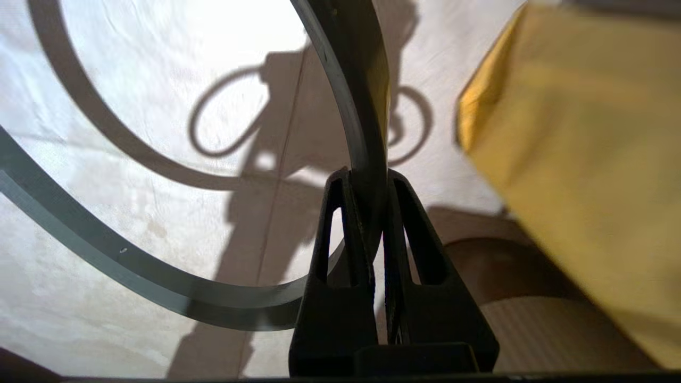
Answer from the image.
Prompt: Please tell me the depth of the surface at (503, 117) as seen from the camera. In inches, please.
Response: ~11.5 inches

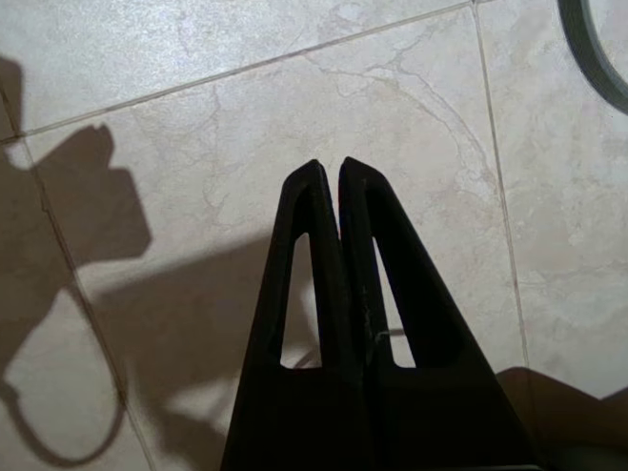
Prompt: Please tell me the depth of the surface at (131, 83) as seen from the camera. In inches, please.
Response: ~13.9 inches

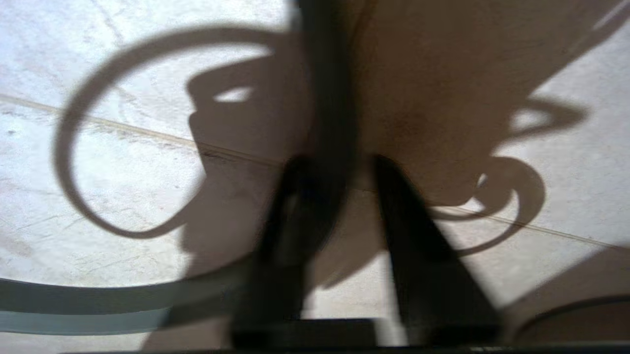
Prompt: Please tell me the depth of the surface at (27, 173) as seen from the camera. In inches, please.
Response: ~4.5 inches

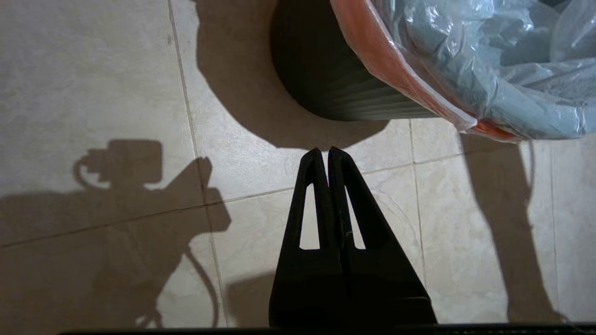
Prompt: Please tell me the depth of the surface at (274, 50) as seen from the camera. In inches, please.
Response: ~14.7 inches

